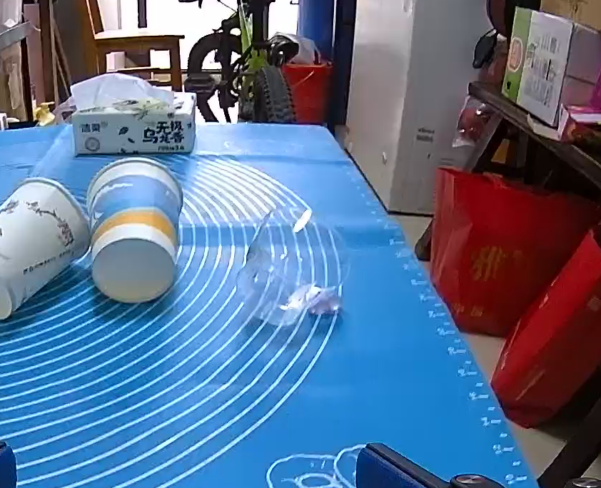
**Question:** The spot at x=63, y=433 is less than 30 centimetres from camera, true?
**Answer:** Yes

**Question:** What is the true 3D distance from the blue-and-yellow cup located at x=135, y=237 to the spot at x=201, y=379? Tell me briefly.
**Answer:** Somewhere around 8.9 centimetres.

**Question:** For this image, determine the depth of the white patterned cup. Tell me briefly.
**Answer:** Looks like 27.5 centimetres.

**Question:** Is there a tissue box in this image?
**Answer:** Yes

